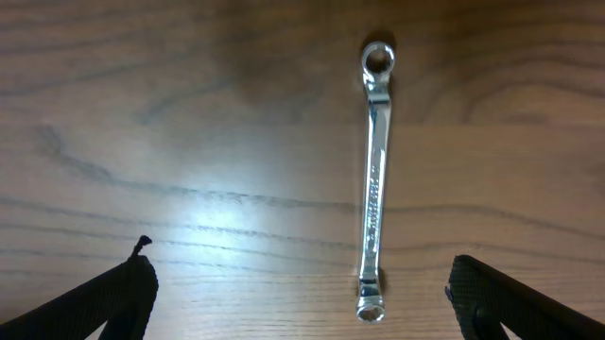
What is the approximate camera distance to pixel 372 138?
0.149 meters

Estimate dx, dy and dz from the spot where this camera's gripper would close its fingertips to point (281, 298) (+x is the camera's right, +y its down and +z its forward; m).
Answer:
(-0.012, 0.051, 0.105)

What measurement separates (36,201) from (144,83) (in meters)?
0.096

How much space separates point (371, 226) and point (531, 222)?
99mm

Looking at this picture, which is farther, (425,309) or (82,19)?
(425,309)

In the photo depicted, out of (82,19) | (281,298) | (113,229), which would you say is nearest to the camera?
(82,19)

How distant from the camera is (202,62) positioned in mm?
142

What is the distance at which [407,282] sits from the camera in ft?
0.648

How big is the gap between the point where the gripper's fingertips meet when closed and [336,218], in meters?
0.085

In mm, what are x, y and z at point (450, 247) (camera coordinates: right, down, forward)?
(93, 49, 187)

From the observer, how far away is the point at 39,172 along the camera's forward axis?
0.161 m

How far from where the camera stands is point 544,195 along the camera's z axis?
0.572ft

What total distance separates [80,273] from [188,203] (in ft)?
0.290

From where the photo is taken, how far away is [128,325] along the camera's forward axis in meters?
0.085

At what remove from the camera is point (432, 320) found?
21.2cm

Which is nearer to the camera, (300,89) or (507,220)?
(300,89)

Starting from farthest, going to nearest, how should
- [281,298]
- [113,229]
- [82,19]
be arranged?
1. [281,298]
2. [113,229]
3. [82,19]

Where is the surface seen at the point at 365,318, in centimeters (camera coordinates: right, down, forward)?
(4.1, 9.4, 19.2)

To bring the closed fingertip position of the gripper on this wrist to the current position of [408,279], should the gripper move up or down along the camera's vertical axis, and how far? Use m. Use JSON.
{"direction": "down", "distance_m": 0.036}

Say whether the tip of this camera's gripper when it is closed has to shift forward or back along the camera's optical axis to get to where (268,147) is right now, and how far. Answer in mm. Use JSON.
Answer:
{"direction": "forward", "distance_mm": 64}

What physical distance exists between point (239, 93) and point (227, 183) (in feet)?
0.162

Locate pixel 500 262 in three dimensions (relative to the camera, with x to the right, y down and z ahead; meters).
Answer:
(0.128, 0.059, 0.193)

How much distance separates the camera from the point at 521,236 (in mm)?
186

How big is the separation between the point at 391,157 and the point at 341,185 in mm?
31

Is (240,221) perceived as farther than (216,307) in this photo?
No

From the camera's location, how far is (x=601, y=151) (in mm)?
165

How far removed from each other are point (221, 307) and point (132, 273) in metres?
0.133
